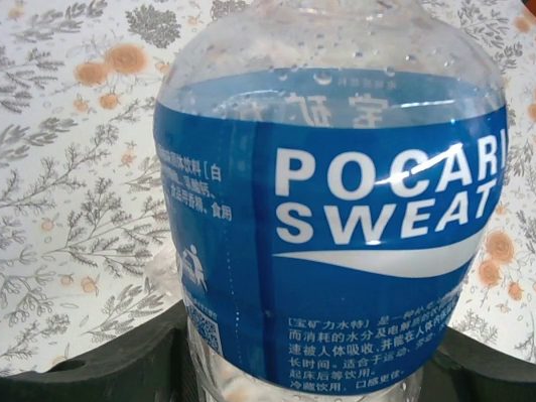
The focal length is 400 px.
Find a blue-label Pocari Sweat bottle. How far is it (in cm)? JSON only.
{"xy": [330, 131], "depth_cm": 5.1}
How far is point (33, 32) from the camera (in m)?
0.41
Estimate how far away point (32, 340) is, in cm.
32.6
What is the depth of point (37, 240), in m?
0.35
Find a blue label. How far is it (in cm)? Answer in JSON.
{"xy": [325, 241], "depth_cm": 5.5}
